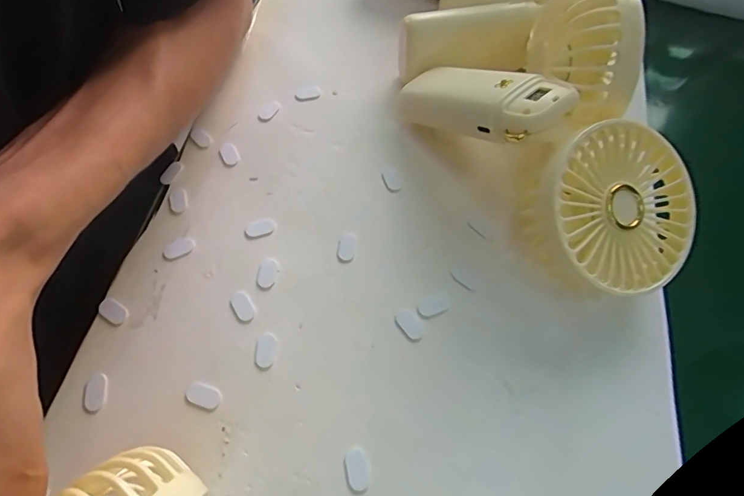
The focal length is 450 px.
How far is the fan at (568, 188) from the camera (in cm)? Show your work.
Edge pixels: (441, 68), (662, 286)
True span: about 17.7 cm
Span in pixels = sqrt((662 - 441)^2 + (286 - 68)^2) = 310 px
Depth = focal length * true span / span in pixels = 450 * 17.7 / 310 = 25.7 cm
